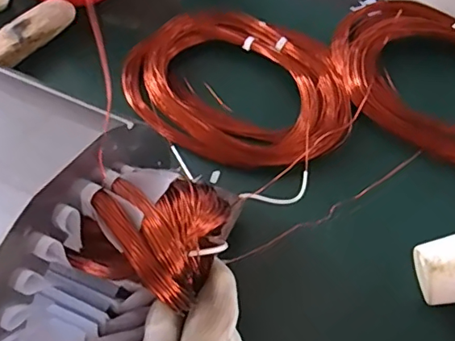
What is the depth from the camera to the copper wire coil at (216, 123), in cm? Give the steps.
Opposite edges: (129, 54), (350, 130)
Real size across the view: about 18.5 cm
Size in pixels = sqrt((350 - 129)^2 + (130 - 54)^2) = 234 px
Focal length: about 520 px
Distance from the camera = focal length * real size / size in pixels = 520 * 18.5 / 234 = 41.1 cm
